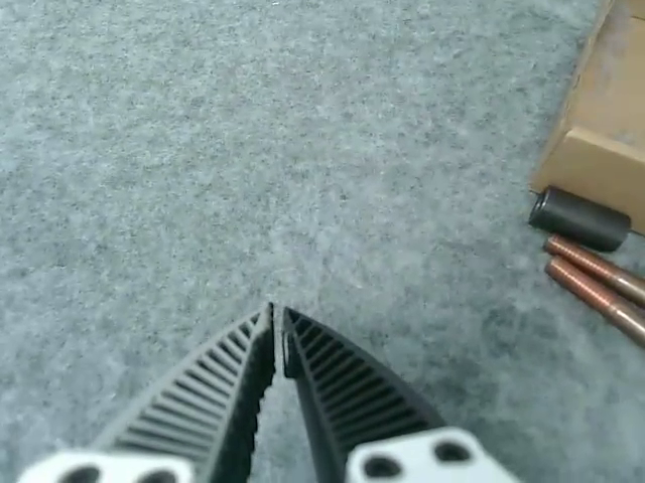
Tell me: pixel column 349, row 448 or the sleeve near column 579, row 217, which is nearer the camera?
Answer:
Pixel column 349, row 448.
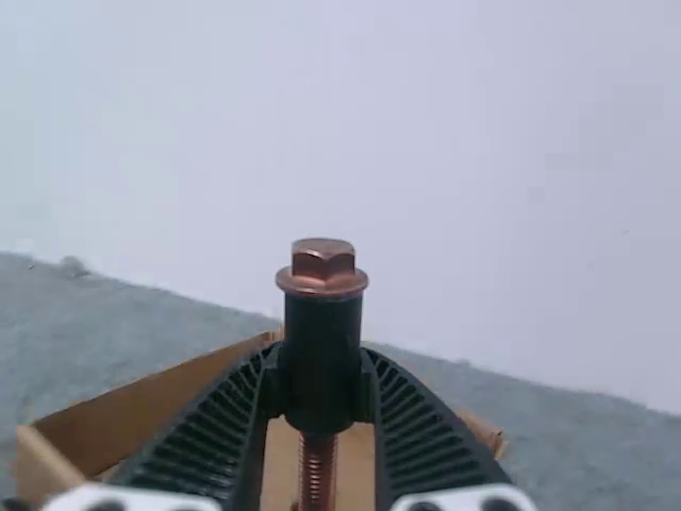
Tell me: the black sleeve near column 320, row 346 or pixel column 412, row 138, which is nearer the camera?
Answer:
The black sleeve near column 320, row 346.
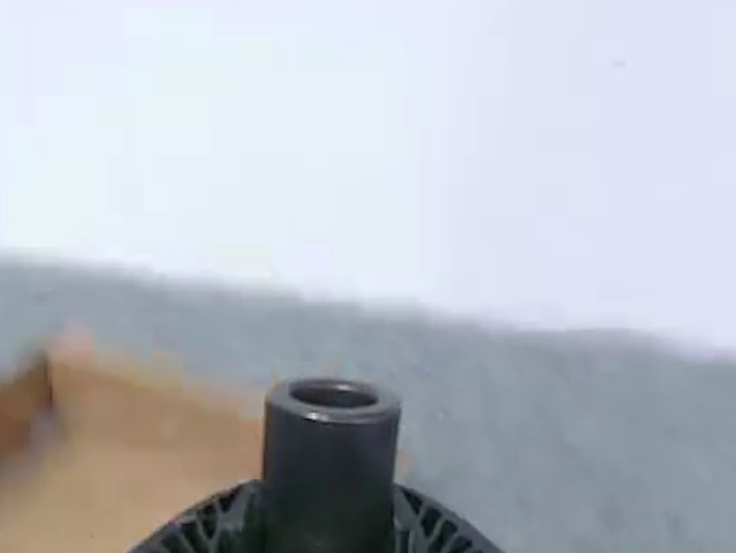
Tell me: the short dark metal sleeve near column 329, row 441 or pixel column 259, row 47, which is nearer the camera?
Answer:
The short dark metal sleeve near column 329, row 441.
